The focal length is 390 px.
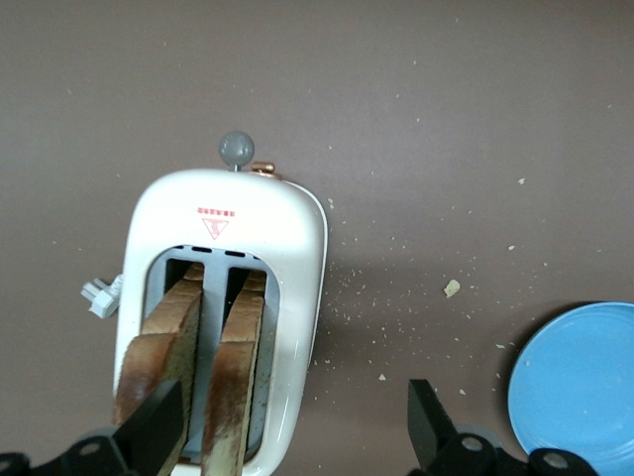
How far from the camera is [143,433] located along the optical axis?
0.386 feet

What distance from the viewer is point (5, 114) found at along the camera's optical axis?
1.299 feet

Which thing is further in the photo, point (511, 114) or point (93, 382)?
point (93, 382)

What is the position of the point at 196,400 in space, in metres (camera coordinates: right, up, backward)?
(-0.082, -0.105, -0.255)

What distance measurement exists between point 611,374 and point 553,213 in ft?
0.603

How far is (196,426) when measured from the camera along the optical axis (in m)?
0.258

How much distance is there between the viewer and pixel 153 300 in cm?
25.1

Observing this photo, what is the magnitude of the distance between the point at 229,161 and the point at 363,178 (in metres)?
0.175

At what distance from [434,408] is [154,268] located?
0.194 m

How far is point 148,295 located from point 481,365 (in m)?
0.344

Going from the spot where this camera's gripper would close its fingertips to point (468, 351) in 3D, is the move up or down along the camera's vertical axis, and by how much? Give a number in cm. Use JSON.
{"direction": "down", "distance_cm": 5.5}

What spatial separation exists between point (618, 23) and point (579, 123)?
9.9 cm

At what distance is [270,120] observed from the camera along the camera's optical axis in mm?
391

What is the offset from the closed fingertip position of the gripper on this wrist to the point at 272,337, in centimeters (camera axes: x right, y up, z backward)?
(-2.1, 0.0, -8.8)

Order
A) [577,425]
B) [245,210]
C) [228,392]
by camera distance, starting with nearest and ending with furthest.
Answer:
1. [228,392]
2. [245,210]
3. [577,425]

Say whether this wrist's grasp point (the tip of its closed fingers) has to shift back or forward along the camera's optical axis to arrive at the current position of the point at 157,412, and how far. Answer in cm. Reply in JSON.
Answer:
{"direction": "back", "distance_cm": 3.6}

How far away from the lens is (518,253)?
399 mm

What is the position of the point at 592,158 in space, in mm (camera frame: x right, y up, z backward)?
(278, 86, -388)

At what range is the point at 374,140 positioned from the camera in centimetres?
39.1

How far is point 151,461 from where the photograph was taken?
0.403 feet

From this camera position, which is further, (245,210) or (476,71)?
(476,71)

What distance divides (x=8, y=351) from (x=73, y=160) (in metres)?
0.226

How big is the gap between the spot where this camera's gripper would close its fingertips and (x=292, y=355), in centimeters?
9.0

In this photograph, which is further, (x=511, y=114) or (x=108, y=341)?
(x=108, y=341)

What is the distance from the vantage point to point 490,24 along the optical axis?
37.7 centimetres

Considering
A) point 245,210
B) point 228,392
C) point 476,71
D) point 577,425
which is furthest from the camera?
point 577,425

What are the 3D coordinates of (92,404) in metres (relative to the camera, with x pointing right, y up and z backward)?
(-0.255, -0.181, -0.427)
